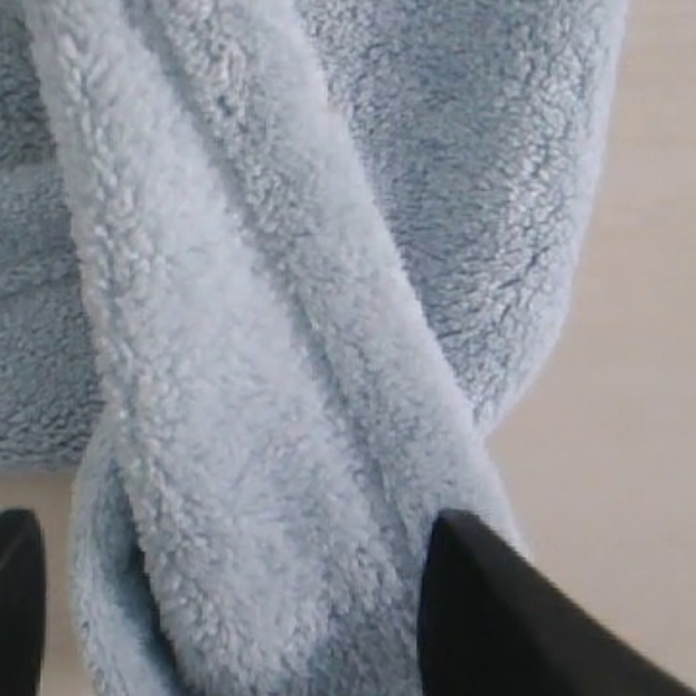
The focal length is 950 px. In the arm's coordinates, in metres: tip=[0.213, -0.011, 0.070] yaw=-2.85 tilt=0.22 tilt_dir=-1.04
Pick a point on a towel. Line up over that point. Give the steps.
Towel: pixel (191, 197)
Going straight down, the gripper lands at: (242, 533)
Error right in the image ≈ -0.008 m
Error up in the image ≈ 0.048 m
Image right, in the arm's axes = (cos(yaw), sin(yaw)) = (cos(-2.85), sin(-2.85)) = (-0.958, -0.287)
Image up, in the arm's axes = (-sin(yaw), cos(yaw)) = (0.287, -0.958)
Move = error right · image right + error up · image up = -0.008 · (-0.958, -0.287) + 0.048 · (0.287, -0.958) = (0.021, -0.044) m
Target = tip + move = (0.213, -0.011) + (0.021, -0.044) = (0.234, -0.055) m
Distance to move = √(0.021² + (-0.044)²) = 0.049 m
Lined up before the move (within 0.02 m)? 0.049 ≥ 0.02, so no
